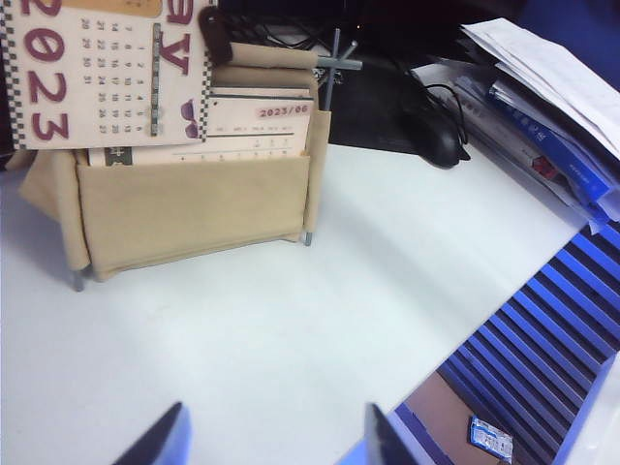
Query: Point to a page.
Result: (108, 68)
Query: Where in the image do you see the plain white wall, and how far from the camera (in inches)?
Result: Not visible.
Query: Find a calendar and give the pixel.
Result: (223, 147)
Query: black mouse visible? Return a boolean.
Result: True
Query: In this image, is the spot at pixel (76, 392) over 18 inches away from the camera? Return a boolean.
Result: False
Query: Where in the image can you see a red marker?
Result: Not in the image.
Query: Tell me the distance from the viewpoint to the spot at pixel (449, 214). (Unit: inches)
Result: 21.0 inches.
